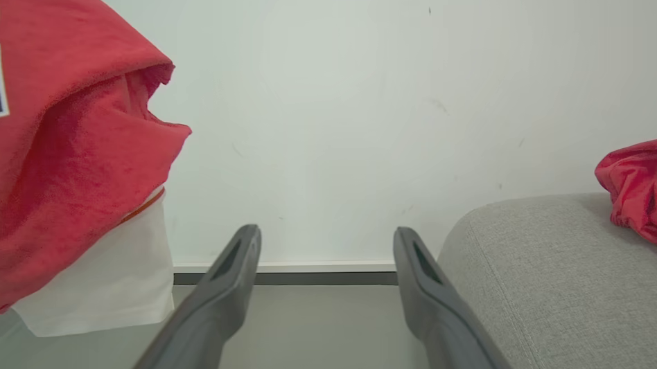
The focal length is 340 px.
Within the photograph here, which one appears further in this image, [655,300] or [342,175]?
[342,175]

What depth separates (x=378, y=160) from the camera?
709 millimetres

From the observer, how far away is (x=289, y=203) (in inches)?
30.46

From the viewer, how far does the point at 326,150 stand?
0.718 m

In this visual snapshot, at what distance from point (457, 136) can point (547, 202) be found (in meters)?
0.266

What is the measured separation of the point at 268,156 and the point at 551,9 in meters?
0.579

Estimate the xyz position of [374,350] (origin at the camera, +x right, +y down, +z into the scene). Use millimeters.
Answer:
(92, 336, 651)

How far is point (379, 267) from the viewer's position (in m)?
0.798

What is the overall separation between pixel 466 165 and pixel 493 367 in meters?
0.681

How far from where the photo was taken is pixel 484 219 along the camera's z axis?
1.463 feet

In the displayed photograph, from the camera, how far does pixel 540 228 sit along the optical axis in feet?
1.241

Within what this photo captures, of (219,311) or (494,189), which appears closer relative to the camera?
(219,311)

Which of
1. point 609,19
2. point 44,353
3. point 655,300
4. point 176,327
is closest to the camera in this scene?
point 176,327

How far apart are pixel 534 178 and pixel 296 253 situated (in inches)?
21.64

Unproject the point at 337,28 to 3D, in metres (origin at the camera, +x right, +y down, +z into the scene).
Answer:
(0.015, -0.281, 0.632)

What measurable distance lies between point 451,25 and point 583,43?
22.9 cm

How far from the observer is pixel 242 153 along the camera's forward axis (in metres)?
0.745

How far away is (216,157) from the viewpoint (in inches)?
29.80

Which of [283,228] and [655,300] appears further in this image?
[283,228]

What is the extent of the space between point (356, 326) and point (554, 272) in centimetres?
48.9

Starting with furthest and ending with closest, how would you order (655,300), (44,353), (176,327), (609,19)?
(44,353)
(609,19)
(655,300)
(176,327)

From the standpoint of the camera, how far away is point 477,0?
585 mm

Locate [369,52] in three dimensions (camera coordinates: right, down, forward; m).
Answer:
(0.075, -0.241, 0.637)
